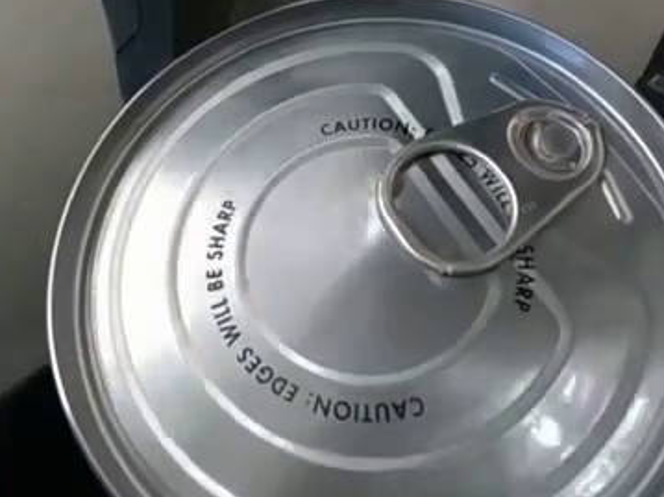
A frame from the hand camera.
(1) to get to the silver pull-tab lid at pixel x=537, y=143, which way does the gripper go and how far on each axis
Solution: 21 mm right, 37 mm up, 16 mm back
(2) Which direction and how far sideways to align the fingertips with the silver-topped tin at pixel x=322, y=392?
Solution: 9 mm left
